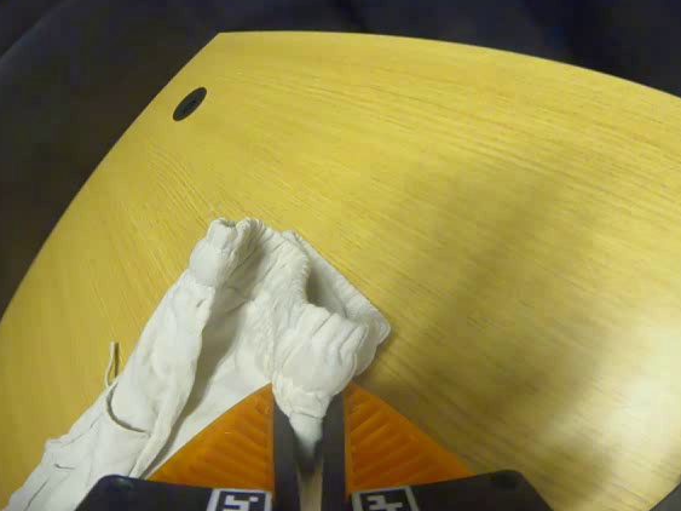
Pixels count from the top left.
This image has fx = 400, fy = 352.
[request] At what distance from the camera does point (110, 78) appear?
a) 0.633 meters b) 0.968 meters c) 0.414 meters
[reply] c
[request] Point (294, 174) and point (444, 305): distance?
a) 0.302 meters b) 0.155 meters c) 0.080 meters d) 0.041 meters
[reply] b
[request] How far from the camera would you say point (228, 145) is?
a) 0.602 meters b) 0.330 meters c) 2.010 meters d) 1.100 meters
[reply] b
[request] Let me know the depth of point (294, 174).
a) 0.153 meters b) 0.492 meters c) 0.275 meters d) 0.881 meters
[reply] c
